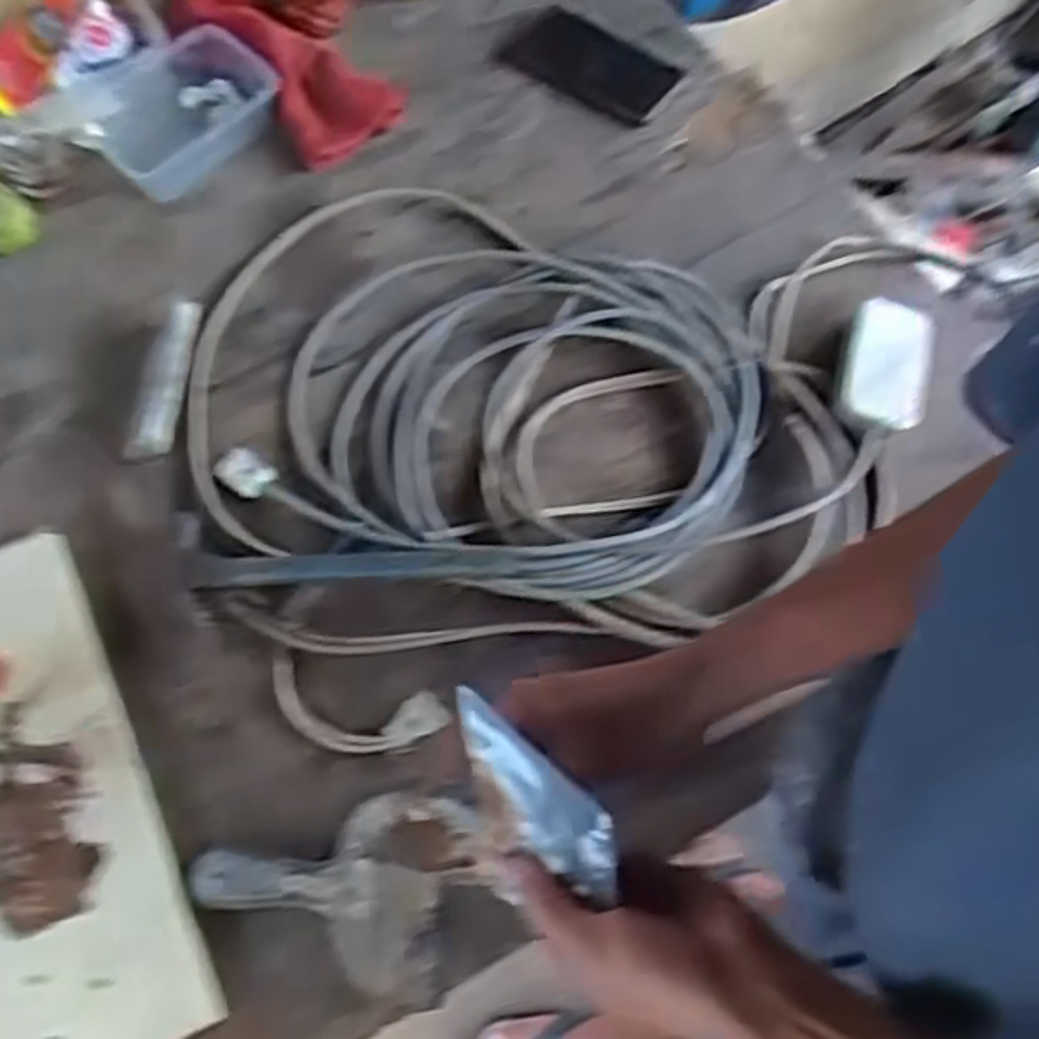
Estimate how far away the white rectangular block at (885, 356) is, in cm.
81.6
